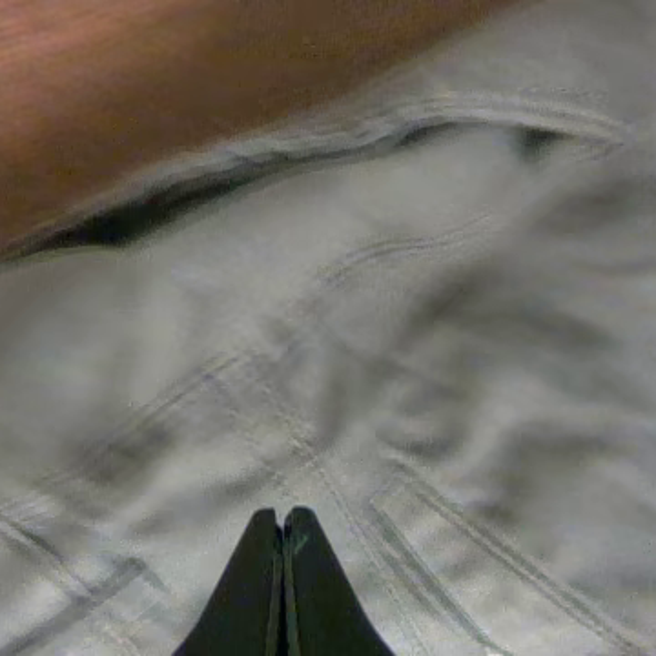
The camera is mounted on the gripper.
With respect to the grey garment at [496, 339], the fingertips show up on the left side of the frame.
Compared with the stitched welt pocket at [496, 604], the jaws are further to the left in the image.
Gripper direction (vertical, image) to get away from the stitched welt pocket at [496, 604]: up.
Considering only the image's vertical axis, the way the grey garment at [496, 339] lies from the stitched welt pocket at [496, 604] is up.
